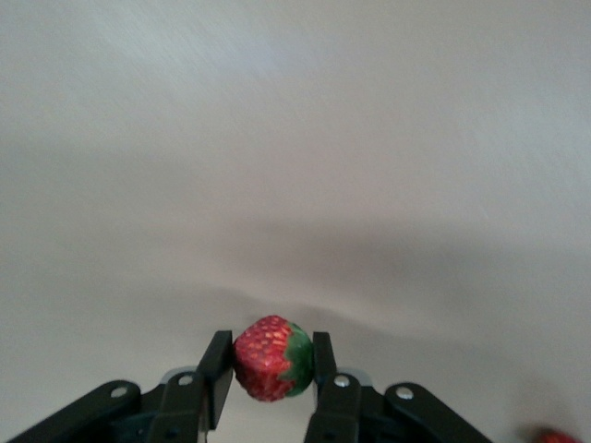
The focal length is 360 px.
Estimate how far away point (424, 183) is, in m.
0.18
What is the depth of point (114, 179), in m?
0.18
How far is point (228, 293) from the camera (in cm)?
19.3
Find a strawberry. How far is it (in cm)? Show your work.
Location: (273, 350)
Edge pixels: (273, 315), (273, 401)
Size in pixels = 401 - 315 = 86 px
Physical size: about 3.2 cm
Depth = focal length * physical size / size in pixels = 360 * 3.2 / 86 = 13.4 cm
